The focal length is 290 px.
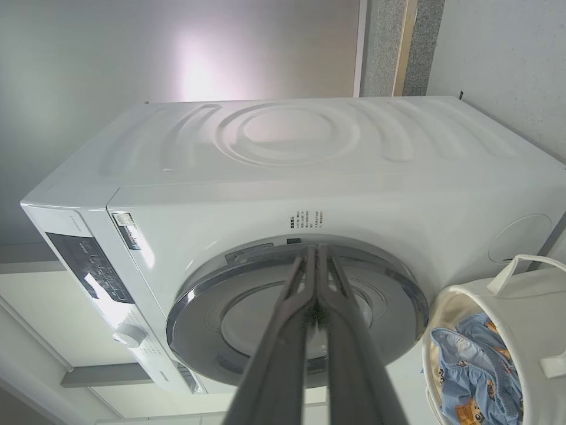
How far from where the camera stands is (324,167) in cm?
45.6

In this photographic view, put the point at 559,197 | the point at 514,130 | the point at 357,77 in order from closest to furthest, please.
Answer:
1. the point at 559,197
2. the point at 514,130
3. the point at 357,77

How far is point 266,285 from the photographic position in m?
0.470

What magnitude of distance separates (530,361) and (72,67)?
1.590 meters

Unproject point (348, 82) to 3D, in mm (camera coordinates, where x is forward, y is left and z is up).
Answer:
(1198, -275, 553)

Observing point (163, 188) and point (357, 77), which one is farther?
point (357, 77)

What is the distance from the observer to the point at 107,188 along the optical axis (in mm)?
454

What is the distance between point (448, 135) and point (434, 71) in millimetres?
472

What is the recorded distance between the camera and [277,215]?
415 millimetres

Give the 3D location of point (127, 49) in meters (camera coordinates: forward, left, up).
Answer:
(1.139, 0.590, 0.619)

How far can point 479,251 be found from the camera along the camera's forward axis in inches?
18.28

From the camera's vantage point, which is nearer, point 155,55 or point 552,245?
point 552,245

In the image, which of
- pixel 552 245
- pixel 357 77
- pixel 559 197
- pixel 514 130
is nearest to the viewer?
pixel 559 197

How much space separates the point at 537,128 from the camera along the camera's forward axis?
19.30 inches

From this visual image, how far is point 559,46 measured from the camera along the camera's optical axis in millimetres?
429

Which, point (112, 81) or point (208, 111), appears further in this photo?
point (112, 81)

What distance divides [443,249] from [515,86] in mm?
403

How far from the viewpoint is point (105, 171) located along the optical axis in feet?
1.626

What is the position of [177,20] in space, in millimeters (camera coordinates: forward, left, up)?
(1088, 389, 708)

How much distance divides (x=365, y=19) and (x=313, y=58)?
9.49 inches

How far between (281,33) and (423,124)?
31.23 inches

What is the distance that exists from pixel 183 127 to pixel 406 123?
0.462 metres

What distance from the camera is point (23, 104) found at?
1241 millimetres
